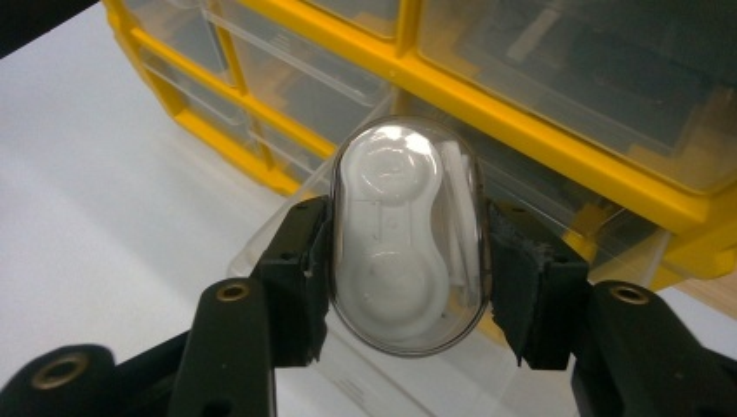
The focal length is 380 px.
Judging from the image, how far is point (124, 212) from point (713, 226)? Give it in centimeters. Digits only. 41.4
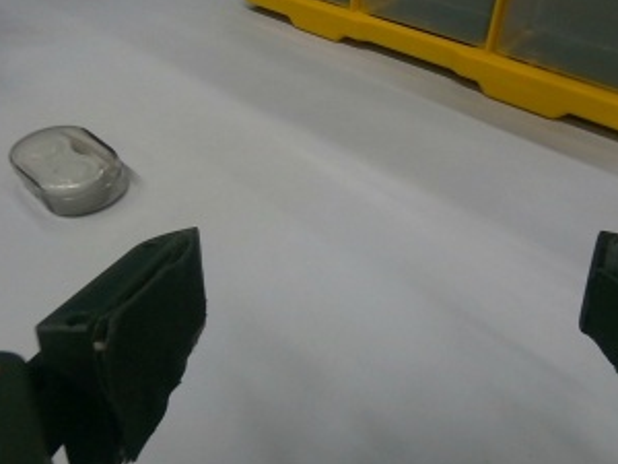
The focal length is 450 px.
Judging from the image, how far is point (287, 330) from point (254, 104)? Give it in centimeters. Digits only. 18.4
